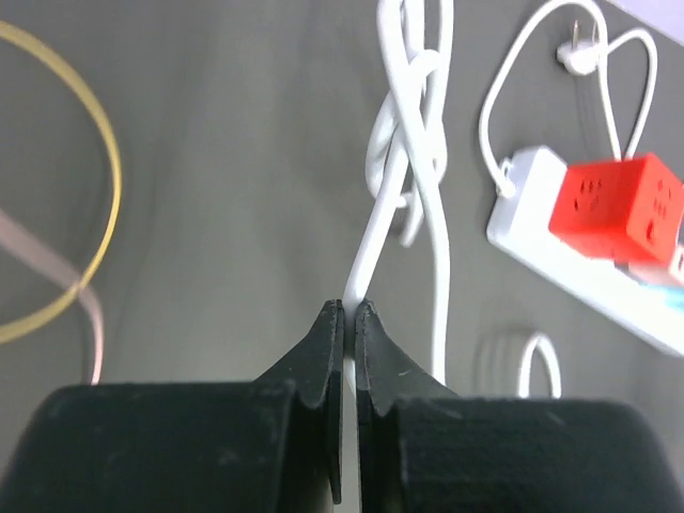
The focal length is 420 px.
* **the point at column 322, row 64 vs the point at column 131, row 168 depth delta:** 0.044 meters
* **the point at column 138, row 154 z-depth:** 0.218 meters
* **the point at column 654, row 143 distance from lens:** 0.432 meters
